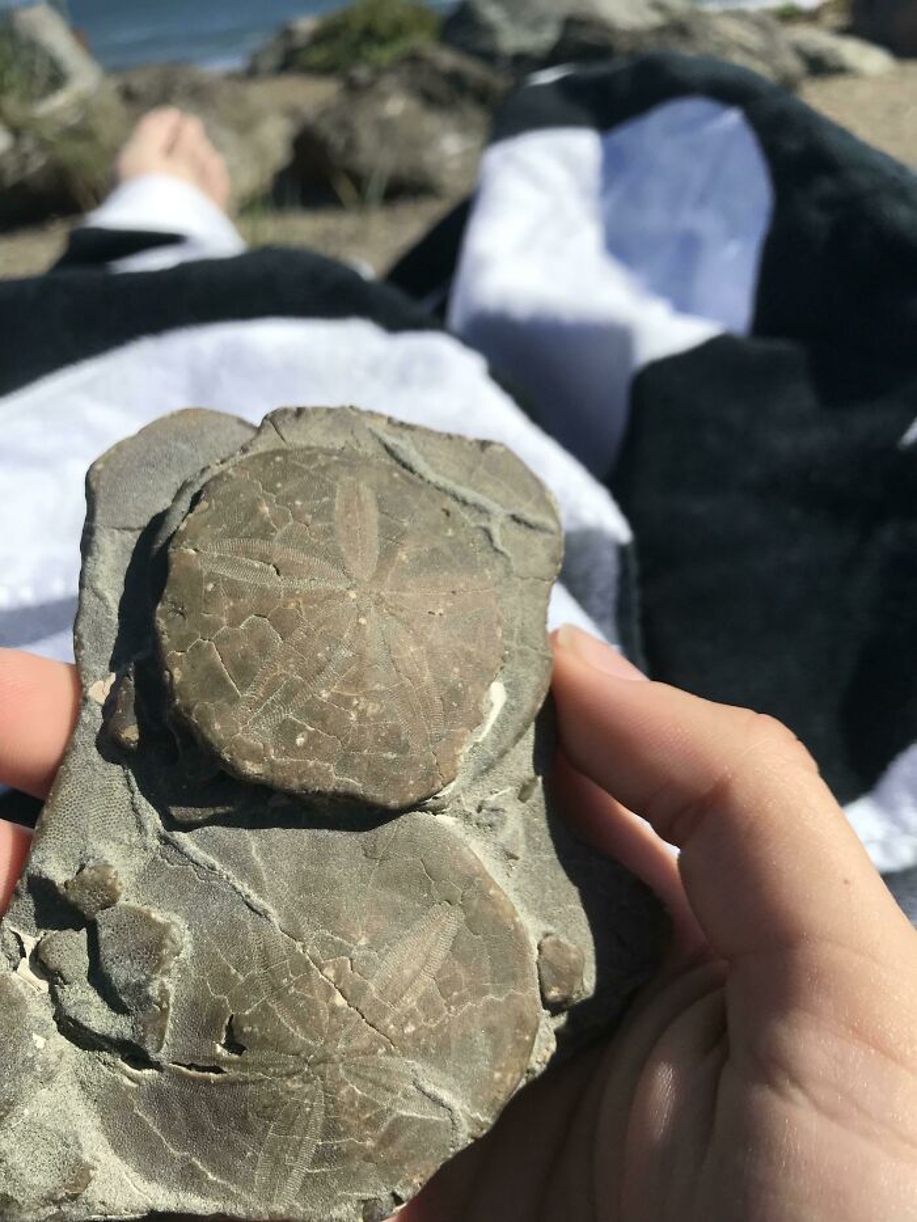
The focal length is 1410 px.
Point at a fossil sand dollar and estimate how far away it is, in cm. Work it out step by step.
Pixel: (345, 1024)
Edge pixels: (191, 1170), (494, 883)
Size in pixels = √((494 − 191)² + (1170 − 883)²) = 417 px
True size ≈ 6.0 cm
Depth = focal length × true size ÷ size in pixels = 1410 × 6.0 ÷ 417 = 20.3 cm
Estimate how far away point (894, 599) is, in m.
0.274
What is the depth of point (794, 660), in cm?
27.9
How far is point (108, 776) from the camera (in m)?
0.211
